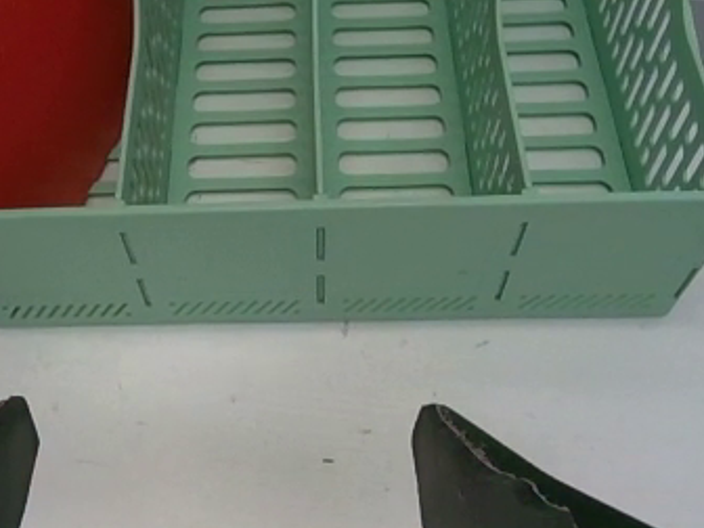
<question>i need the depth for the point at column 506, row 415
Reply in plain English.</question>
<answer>It's 36.6 centimetres away.</answer>
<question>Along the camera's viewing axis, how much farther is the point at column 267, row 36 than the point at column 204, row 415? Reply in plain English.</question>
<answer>Depth difference is 12.9 centimetres.</answer>
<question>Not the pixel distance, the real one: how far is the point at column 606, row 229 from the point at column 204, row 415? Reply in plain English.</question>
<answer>Estimated: 18.7 centimetres.</answer>
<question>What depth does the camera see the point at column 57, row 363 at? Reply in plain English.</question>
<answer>37.3 centimetres from the camera.</answer>
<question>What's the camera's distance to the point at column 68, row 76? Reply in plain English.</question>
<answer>The camera is 38.0 centimetres from the point at column 68, row 76.</answer>
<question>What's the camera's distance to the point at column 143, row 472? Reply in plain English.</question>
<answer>The depth is 34.5 centimetres.</answer>
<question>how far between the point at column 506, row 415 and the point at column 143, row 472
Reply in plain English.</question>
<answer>Approximately 16.1 centimetres.</answer>
